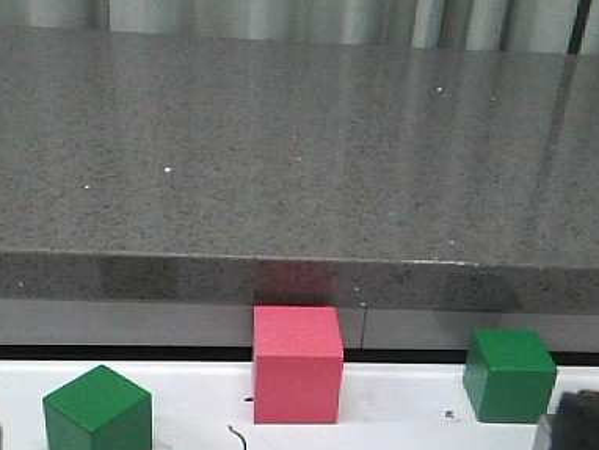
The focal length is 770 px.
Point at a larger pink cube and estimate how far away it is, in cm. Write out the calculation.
Position in the image: (297, 339)
Endpoints: (298, 308), (298, 422)
Size in pixels = 422 − 308 = 114 px
Physical size ≈ 8.0 cm
Depth = focal length × physical size ÷ size in pixels = 770 × 8.0 ÷ 114 = 54.0 cm
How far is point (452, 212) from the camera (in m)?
0.635
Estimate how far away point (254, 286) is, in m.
0.562
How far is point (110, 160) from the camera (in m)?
0.683
